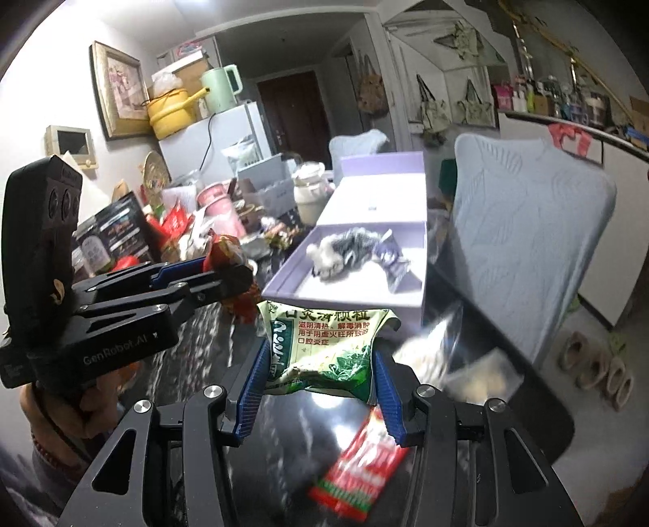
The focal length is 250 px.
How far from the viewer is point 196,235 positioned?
564 millimetres

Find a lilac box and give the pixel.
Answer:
[365,300]

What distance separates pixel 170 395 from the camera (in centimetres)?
29.5

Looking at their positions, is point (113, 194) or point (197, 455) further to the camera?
point (113, 194)

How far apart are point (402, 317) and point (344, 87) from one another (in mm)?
3511

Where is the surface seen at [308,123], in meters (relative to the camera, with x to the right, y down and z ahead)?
(-0.185, -2.421, 3.402)

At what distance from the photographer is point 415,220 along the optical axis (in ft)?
1.403

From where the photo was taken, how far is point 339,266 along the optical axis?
16.73 inches

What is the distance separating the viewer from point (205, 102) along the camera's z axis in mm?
976

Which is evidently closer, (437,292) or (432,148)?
(437,292)

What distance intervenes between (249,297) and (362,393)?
0.098 m

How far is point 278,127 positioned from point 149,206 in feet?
11.241

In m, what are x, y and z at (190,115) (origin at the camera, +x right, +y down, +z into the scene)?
(-0.614, -0.764, 0.887)

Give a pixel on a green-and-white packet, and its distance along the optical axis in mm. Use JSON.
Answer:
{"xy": [325, 349], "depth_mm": 117}

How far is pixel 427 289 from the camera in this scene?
1.198 feet

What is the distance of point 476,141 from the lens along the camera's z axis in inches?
18.47

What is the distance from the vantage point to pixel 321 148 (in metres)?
3.656

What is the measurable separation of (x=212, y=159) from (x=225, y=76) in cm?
43.5

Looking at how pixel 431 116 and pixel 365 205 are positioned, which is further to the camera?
pixel 431 116
